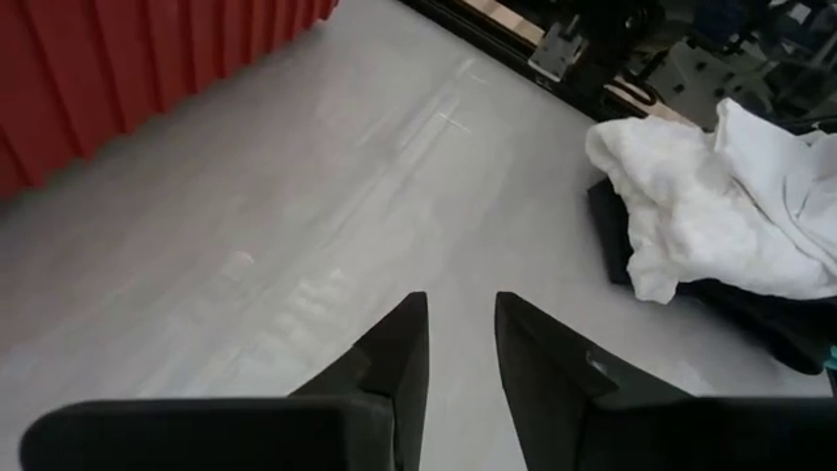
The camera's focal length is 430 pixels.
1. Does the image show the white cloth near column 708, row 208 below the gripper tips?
nope
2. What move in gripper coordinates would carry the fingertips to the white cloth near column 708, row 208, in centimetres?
23.4 cm to the right, 4.2 cm down, 25.2 cm forward
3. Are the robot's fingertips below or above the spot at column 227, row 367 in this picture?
above
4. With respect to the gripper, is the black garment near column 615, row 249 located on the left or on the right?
right
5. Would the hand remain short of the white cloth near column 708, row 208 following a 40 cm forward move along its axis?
nope
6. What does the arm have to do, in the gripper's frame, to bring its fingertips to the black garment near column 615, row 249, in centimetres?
17.9 cm to the right, 9.5 cm down, 29.3 cm forward
